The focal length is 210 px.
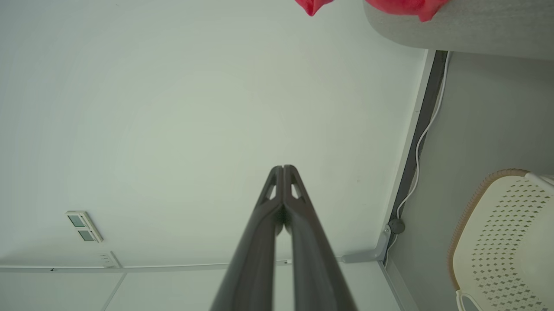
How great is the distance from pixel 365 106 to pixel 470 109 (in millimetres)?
236

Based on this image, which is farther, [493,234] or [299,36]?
[299,36]

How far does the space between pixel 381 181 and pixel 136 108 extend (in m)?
0.791

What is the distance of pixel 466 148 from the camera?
19.87 inches

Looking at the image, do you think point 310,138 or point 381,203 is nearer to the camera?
point 310,138

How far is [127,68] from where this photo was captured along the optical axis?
20.69 inches

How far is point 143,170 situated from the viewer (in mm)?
665

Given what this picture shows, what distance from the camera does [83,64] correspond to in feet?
1.689

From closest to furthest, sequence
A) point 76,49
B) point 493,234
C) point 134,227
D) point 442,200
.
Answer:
point 493,234 → point 76,49 → point 442,200 → point 134,227

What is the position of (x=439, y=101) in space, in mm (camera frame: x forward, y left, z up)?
(575, -443, 145)

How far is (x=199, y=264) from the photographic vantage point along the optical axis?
34.67 inches

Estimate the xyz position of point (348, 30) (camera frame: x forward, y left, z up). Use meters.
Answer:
(0.515, -0.173, 0.303)

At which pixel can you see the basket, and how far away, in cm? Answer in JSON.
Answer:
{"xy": [506, 242], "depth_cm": 37.6}

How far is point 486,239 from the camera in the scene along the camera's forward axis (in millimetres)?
379

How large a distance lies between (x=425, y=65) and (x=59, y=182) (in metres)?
1.161

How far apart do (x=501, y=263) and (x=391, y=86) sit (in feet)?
1.507

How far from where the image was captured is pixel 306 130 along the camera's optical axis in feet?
2.082

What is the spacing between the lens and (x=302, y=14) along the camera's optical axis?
0.494 m
